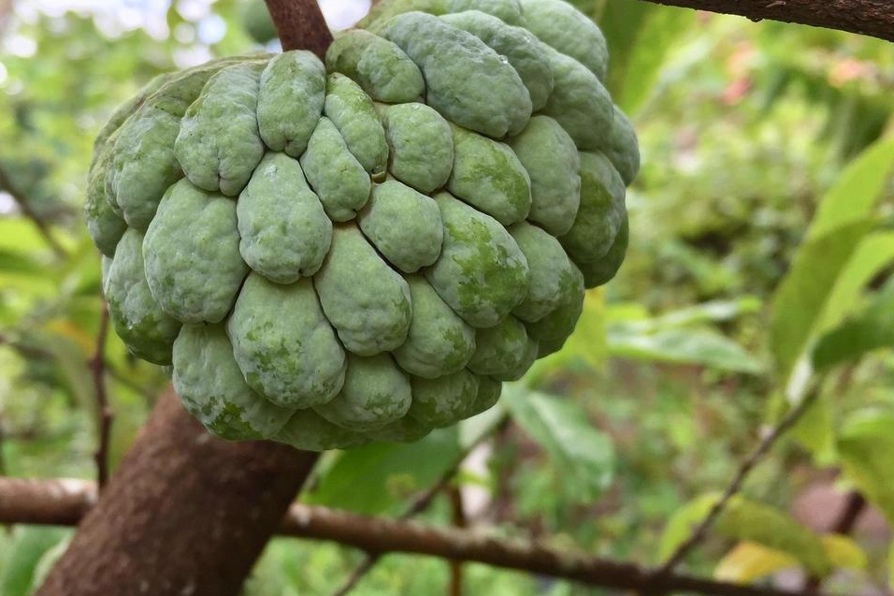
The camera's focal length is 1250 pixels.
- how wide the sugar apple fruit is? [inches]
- 3.8 inches
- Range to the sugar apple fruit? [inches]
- 8.4 inches
